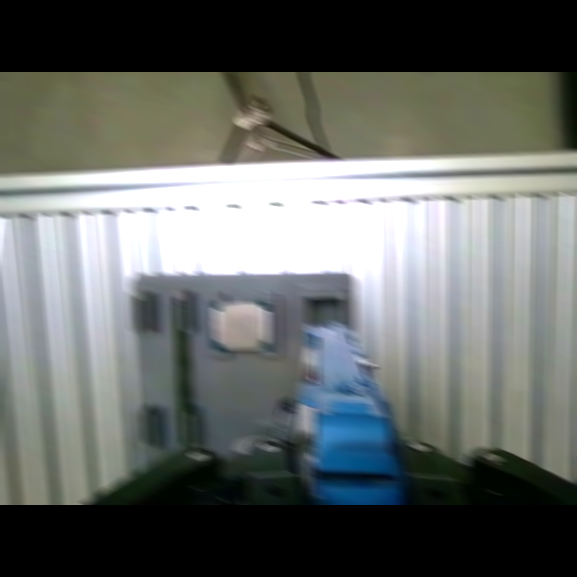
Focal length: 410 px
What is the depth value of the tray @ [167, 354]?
roughly 381 mm
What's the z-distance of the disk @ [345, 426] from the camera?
roughly 111 mm
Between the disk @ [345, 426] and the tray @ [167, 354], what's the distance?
roughly 300 mm
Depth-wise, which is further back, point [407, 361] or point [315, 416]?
point [407, 361]
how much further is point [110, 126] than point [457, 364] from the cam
roughly 833 mm
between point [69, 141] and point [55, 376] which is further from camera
point [69, 141]
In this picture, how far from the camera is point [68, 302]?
roughly 390 mm
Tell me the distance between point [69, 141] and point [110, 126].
roughly 130 mm
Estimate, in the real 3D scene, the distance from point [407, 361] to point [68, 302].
roughly 323 mm
